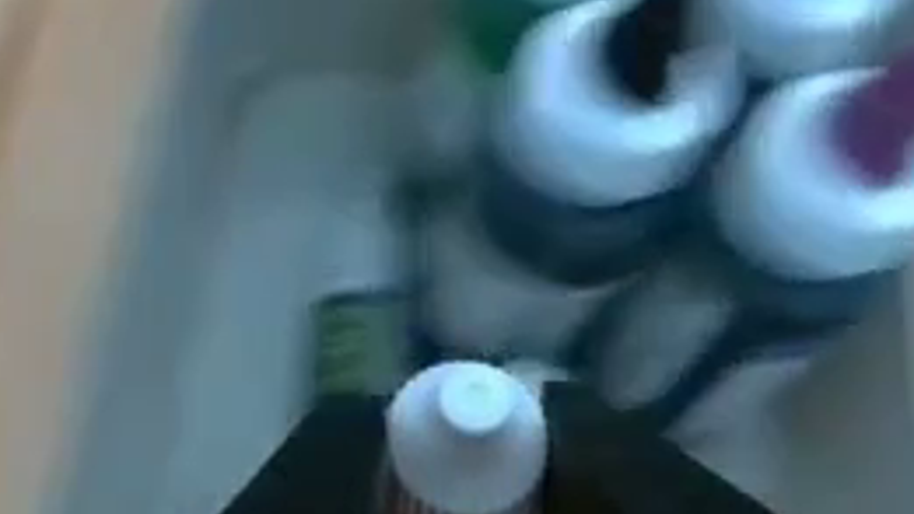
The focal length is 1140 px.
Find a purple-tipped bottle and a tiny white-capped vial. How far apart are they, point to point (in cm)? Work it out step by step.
Purple-tipped bottle: at (838, 190), depth ≈ 15.6 cm
Tiny white-capped vial: at (464, 407), depth ≈ 9.4 cm
Difference in the image plane ≈ 6.1 cm
Depth difference = 15.6 - 9.4 = 6.2 cm
Straight-line distance = √(difference in the image plane² + depth difference²) = √(6.1² + 6.2²) = 8.7 cm
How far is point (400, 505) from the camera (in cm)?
9.5
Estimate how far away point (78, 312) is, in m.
0.24
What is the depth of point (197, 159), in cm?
23.4
